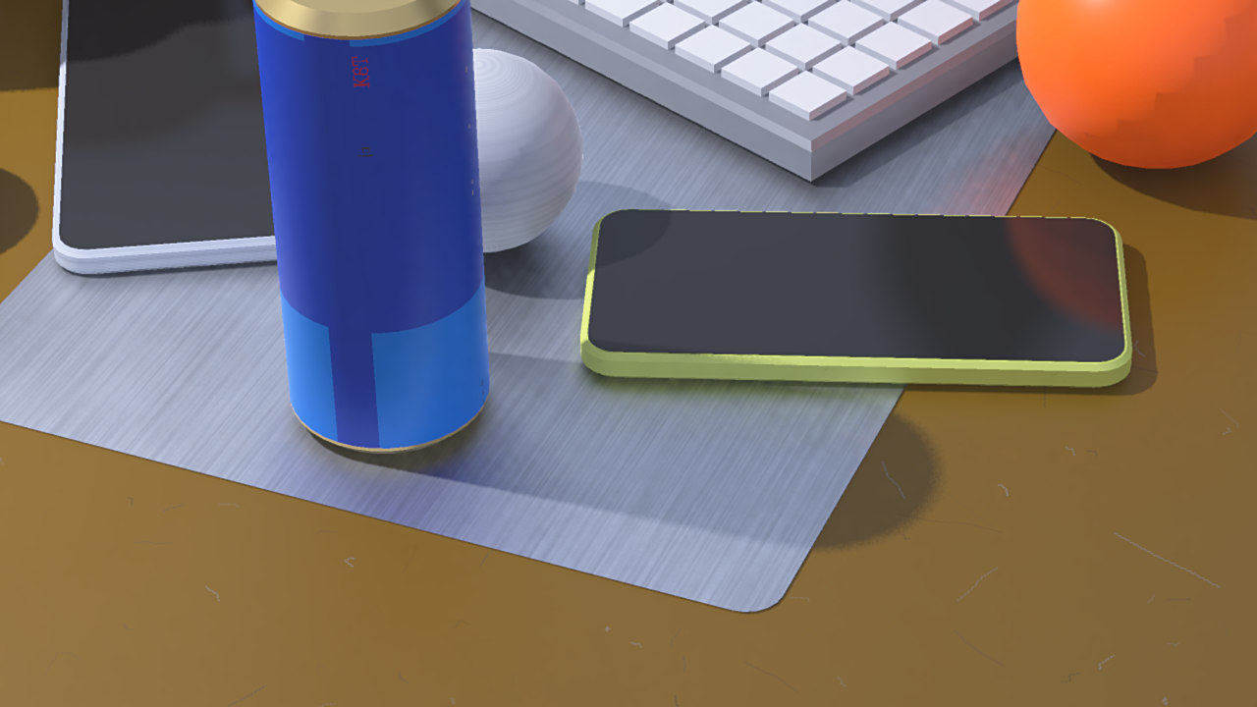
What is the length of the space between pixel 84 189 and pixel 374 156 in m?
0.175

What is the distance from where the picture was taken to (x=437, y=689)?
33.37 inches

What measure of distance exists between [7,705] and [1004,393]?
0.905ft

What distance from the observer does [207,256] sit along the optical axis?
987 mm

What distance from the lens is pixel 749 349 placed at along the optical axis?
0.941m

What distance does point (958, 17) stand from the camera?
1.059 metres

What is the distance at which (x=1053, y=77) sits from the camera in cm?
99.3

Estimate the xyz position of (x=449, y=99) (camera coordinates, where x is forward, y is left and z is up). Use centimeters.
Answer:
(86.3, 4.4, 6.2)

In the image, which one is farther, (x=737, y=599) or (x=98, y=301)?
(x=98, y=301)

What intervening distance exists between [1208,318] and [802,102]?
5.44 inches

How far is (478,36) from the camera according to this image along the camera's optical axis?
1087 millimetres

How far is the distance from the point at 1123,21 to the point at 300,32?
253mm

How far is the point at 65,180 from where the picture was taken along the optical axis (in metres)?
1.012

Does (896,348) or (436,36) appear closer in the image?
(436,36)

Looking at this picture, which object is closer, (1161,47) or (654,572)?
(654,572)

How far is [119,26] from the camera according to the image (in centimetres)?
108.0

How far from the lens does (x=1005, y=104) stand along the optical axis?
3.447 ft

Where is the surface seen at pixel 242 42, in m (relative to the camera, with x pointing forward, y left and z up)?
(1.071, 0.117, 0.094)

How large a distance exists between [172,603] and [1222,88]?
1.071ft

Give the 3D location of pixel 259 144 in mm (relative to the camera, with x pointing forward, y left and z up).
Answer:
(1025, 107, 61)

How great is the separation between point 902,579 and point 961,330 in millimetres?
95
